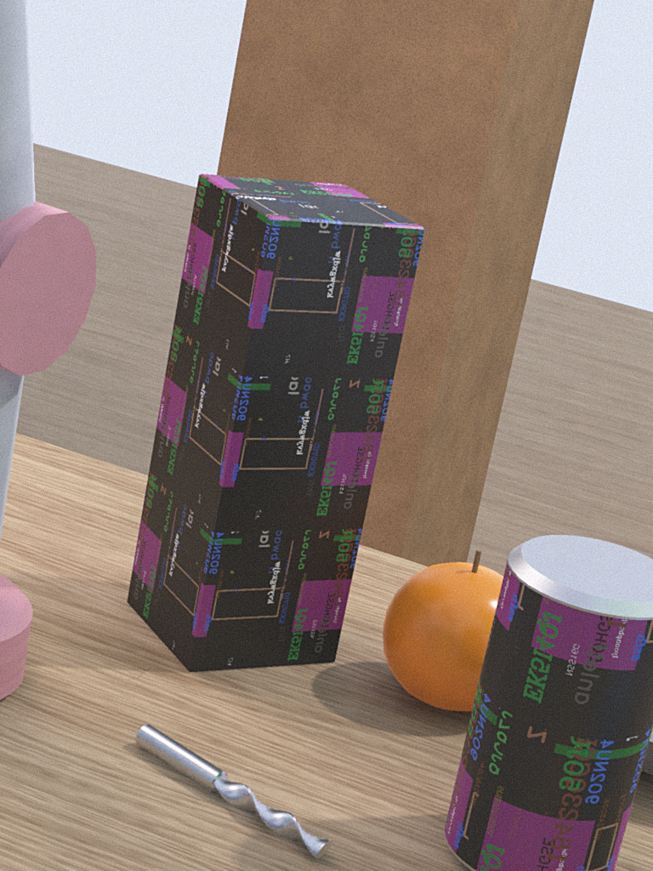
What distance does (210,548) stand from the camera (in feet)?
2.70

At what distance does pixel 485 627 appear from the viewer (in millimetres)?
823

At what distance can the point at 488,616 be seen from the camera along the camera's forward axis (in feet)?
2.71

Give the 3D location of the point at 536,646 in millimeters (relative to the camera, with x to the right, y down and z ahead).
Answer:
(74, 75, 690)

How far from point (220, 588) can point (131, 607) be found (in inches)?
3.01

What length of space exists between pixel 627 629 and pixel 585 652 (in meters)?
0.02

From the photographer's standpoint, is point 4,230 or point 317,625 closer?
point 4,230

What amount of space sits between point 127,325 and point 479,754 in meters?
3.65

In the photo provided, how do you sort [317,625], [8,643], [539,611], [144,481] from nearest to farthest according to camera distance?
[539,611]
[8,643]
[317,625]
[144,481]

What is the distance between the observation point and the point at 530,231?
2.48 m

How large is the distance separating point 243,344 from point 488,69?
1.43 meters

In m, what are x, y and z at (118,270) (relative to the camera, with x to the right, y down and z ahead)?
(-0.504, -0.399, 4.737)

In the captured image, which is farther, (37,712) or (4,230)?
(37,712)

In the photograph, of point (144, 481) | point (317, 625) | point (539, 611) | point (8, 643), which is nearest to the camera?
point (539, 611)

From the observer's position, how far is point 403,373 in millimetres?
2283

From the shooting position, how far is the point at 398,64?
219.8cm

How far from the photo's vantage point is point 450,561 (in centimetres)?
259.0

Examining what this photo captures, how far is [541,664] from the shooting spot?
690 millimetres

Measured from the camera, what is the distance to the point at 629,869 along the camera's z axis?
2.470 ft

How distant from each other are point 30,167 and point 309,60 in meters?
1.56

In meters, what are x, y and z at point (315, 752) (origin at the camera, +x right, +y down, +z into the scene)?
(-0.005, 0.129, 0.795)

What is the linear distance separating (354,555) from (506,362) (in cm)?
172.2
